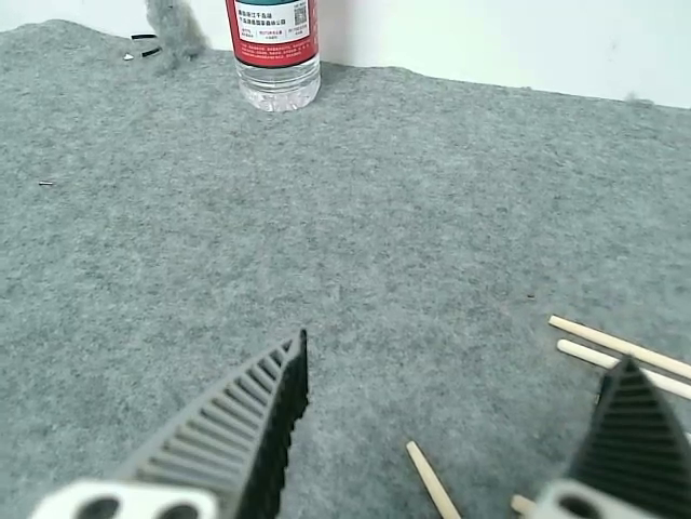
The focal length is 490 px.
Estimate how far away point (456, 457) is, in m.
0.19
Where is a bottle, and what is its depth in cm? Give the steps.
Position in the image: (272, 49)
Opposite edges: (235, 57), (319, 52)
Apparent size = √((319 − 235)² + (57 − 52)²) = 84 px
Real size ≈ 5.9 cm
Distance from the camera = focal length × real size ÷ apparent size = 490 × 5.9 ÷ 84 = 34.4 cm
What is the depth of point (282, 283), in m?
0.25
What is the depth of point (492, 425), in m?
0.20
